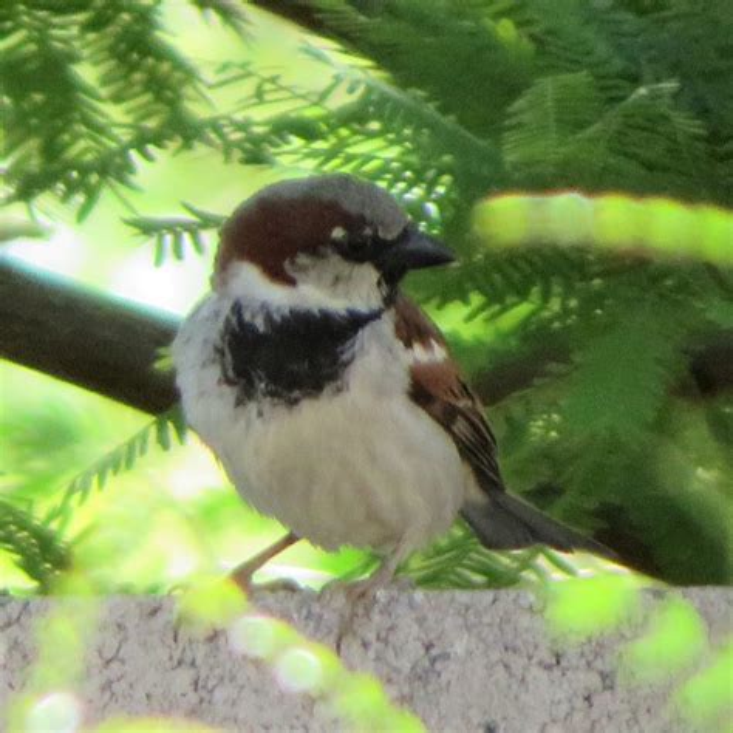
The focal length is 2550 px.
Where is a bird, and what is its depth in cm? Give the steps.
Location: (342, 384)
Endpoints: (243, 204), (432, 538)
Size in the image = sqrt((432 - 243)^2 + (538 - 204)^2) = 384 px
Real size ≈ 6.5 cm
Depth = focal length * real size / size in the image = 2550 * 6.5 / 384 = 43.2 cm
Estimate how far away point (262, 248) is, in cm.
43.9
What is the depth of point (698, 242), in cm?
23.4
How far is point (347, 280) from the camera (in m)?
0.440
